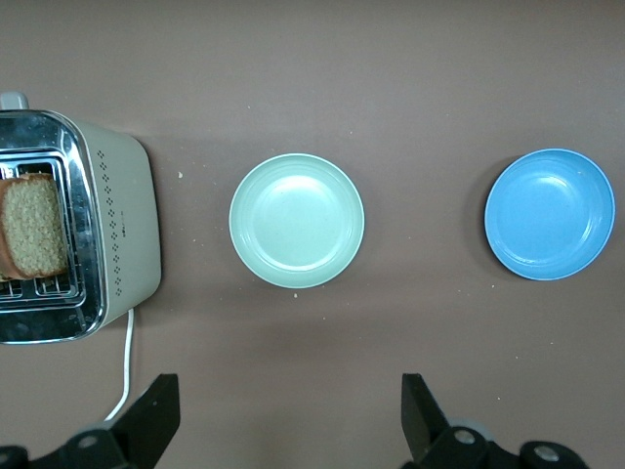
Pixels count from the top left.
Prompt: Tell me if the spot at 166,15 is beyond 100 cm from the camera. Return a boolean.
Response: false

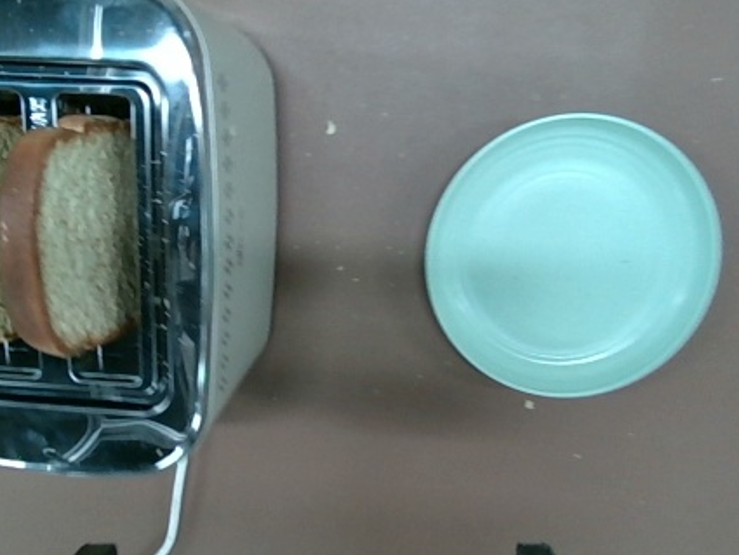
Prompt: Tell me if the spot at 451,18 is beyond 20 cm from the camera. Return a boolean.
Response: true

